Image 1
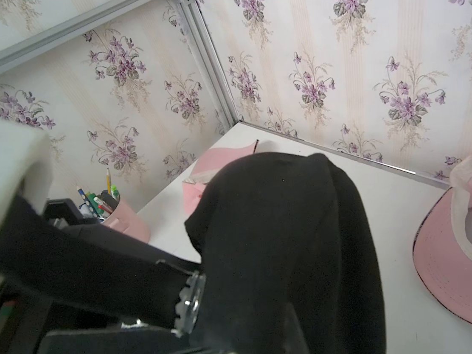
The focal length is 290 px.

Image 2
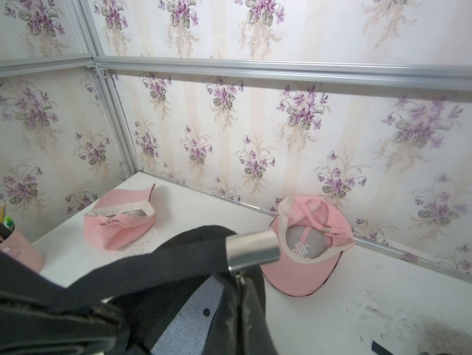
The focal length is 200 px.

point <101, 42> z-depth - 61.8 centimetres
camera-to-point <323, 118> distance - 47.3 centimetres
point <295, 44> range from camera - 42.5 centimetres
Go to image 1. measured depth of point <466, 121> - 43.5 centimetres
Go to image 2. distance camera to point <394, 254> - 51.9 centimetres
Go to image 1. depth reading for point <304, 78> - 63.0 centimetres
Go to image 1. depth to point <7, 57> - 55.2 centimetres
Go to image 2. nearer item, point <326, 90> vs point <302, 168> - point <326, 90>
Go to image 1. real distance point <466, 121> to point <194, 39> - 66.4 centimetres
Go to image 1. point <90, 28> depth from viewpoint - 60.6 centimetres
